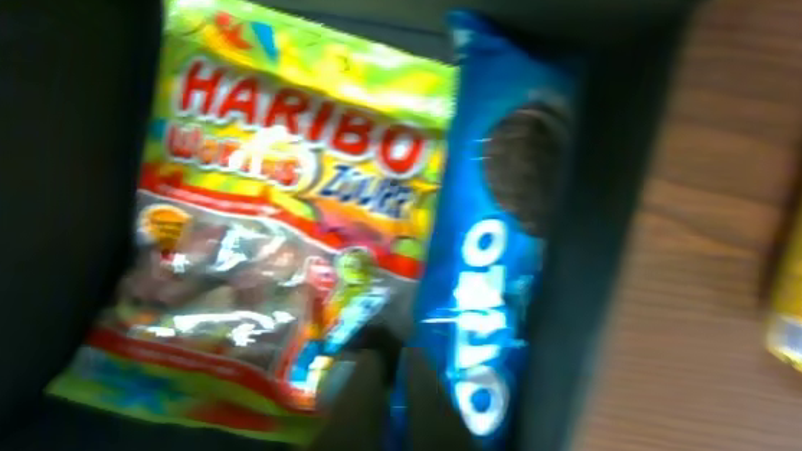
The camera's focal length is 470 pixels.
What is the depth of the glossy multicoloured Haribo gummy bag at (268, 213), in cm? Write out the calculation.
Actual size ≈ 17.1 cm
Opposite edges: (207, 425), (322, 28)
Apparent size = √((322 − 207)² + (425 − 28)²) = 413 px
Depth = focal length × actual size ÷ apparent size = 470 × 17.1 ÷ 413 = 19.5 cm
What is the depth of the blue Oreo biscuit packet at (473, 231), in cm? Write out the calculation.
Actual size ≈ 4.1 cm
Opposite edges: (435, 227), (545, 240)
Apparent size = √((545 − 435)² + (240 − 227)²) = 111 px
Depth = focal length × actual size ÷ apparent size = 470 × 4.1 ÷ 111 = 17.4 cm
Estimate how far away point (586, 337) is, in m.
0.143
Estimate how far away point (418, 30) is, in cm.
18.7
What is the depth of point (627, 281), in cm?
20.3
